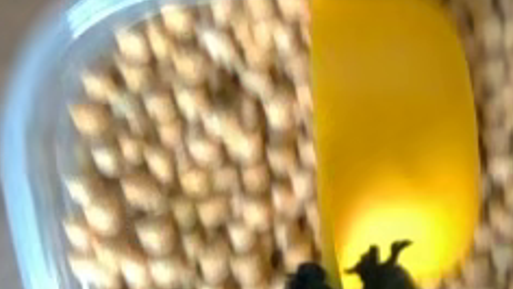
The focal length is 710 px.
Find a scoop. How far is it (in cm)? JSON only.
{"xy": [390, 74], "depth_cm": 13.1}
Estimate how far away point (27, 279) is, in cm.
13.6
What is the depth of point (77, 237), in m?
0.138
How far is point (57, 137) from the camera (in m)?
0.136
